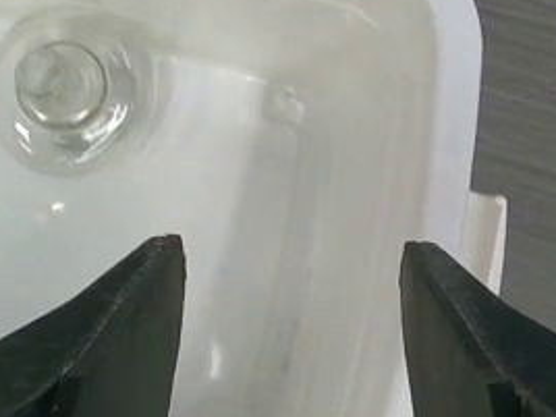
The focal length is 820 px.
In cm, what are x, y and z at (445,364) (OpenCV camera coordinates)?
(2.1, 2.0, 10.4)

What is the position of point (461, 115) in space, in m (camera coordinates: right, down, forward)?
(0.056, -0.028, 0.244)

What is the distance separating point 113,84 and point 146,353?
275 mm

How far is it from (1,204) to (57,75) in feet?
0.306

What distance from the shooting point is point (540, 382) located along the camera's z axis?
81mm

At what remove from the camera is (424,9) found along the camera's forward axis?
24.7 cm

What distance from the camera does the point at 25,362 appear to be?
0.090 meters

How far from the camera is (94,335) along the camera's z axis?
9.8 cm

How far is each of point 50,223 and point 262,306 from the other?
11.5 cm

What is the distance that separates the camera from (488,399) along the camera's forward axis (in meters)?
0.080

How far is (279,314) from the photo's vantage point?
1.369 feet

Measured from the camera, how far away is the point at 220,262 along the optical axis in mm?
417

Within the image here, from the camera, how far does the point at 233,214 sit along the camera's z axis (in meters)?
0.418

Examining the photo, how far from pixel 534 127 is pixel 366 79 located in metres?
0.134

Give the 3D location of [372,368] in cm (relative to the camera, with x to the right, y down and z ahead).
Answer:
(2.9, 4.9, 25.3)

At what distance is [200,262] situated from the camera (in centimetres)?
41.7

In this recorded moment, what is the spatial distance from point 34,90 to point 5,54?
0.243 feet
